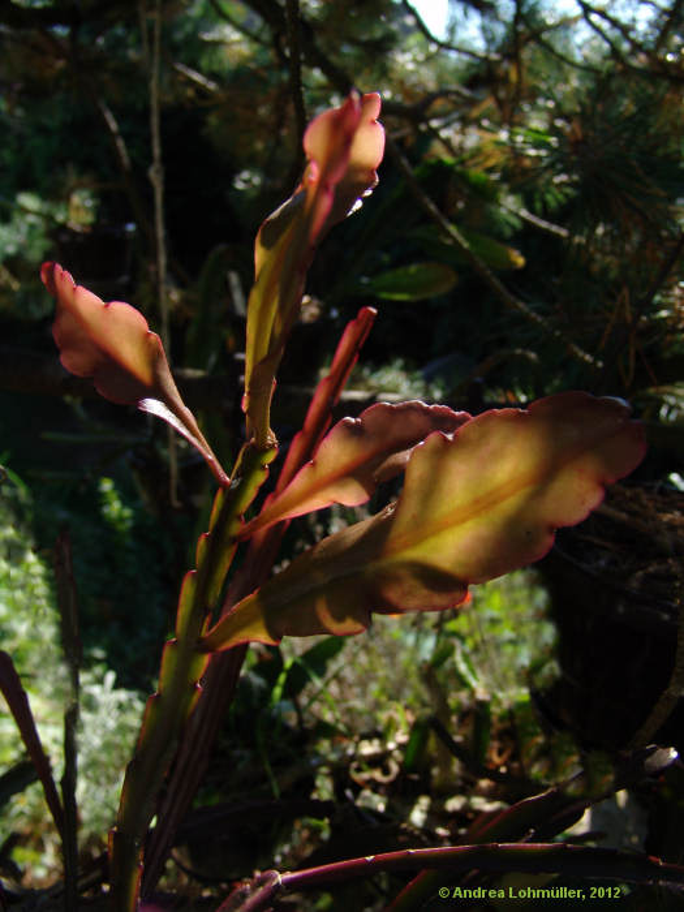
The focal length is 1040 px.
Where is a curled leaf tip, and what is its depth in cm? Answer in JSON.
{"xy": [299, 237], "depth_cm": 32.4}
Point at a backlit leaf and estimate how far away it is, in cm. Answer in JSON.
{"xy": [450, 521], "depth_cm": 34.1}
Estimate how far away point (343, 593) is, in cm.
34.9
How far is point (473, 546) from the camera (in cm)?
33.7
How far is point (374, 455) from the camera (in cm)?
36.0
